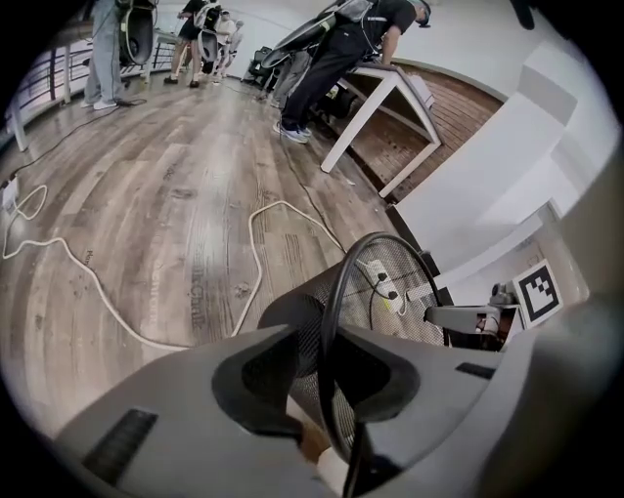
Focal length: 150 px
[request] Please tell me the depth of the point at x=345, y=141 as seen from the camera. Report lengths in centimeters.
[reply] It's roughly 76.4 centimetres from the lens.
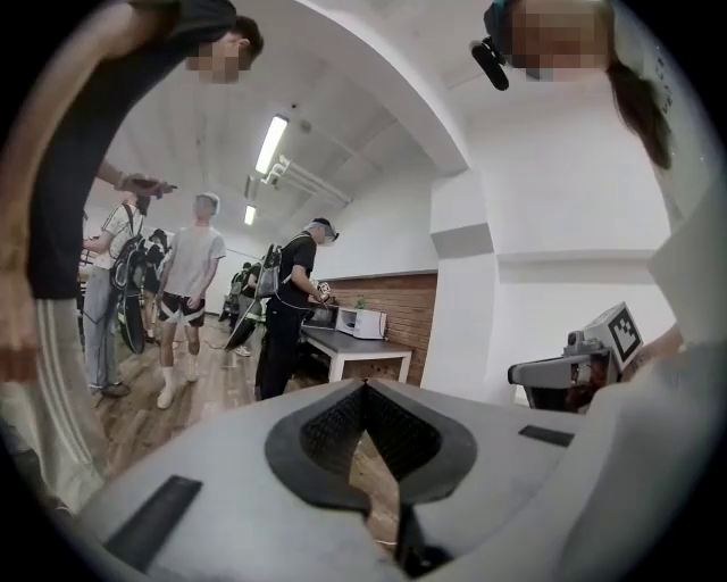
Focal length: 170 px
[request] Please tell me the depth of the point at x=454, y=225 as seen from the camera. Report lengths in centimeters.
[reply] It's roughly 106.1 centimetres from the lens.
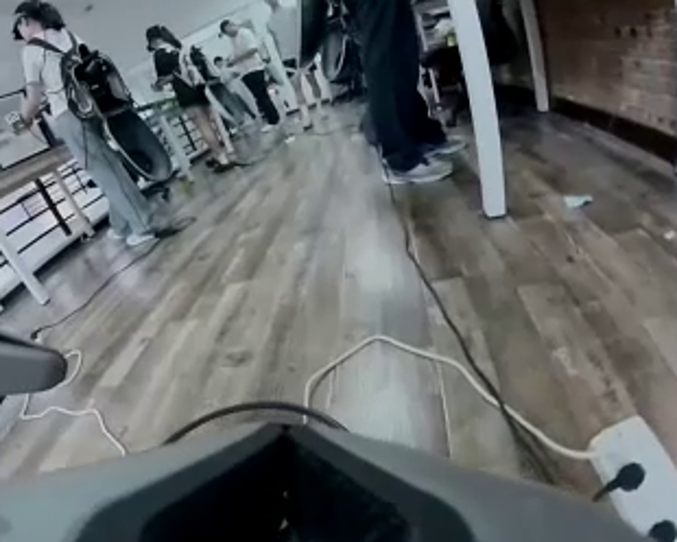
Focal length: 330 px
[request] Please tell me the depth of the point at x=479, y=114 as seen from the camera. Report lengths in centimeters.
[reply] It's roughly 80.3 centimetres from the lens.
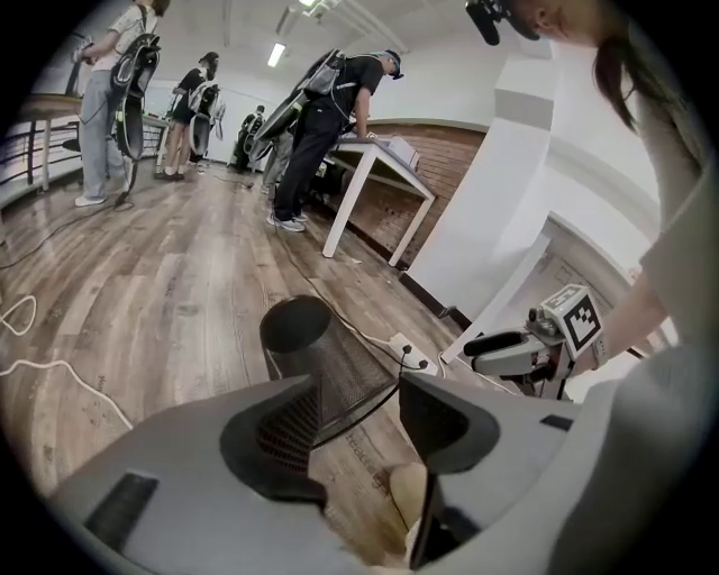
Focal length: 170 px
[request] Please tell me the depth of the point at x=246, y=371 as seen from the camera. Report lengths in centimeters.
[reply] It's roughly 34.4 centimetres from the lens.
